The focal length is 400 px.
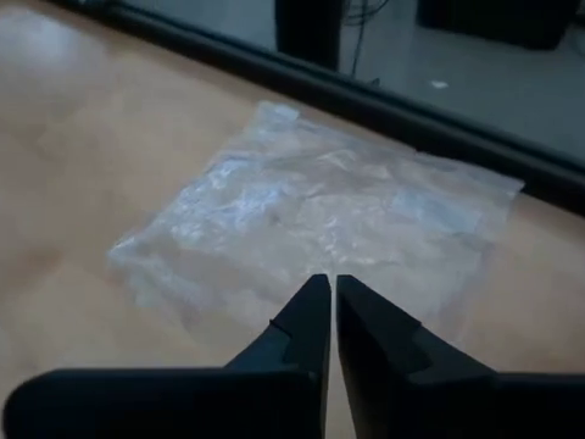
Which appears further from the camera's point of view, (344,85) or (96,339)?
(344,85)

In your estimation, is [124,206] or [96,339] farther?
[124,206]

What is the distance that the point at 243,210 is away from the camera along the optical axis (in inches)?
8.68

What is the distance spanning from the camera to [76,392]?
0.034 metres

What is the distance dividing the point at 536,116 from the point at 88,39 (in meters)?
1.516

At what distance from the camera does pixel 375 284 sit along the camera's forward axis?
0.190 meters

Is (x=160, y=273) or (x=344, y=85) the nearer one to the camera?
(x=160, y=273)

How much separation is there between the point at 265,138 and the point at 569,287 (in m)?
0.184

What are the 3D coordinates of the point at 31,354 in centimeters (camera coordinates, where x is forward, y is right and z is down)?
(17.9, -12.0, 6.2)

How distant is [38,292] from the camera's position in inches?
7.81

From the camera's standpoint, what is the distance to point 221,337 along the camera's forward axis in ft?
0.586

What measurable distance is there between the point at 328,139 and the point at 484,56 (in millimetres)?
1698

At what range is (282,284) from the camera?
19.3cm

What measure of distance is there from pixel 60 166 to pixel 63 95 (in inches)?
3.11

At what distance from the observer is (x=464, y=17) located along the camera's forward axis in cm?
165.4

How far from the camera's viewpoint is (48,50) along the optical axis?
1.108 ft

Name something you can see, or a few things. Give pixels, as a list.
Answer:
- clear plastic wrapper (315, 226)

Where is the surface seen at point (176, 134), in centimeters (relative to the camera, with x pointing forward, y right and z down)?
(26.3, -7.8, -5.6)
